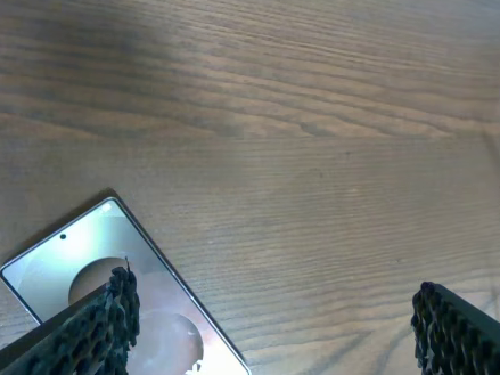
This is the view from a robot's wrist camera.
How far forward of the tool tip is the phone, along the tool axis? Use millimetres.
105 millimetres
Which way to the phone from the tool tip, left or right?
left
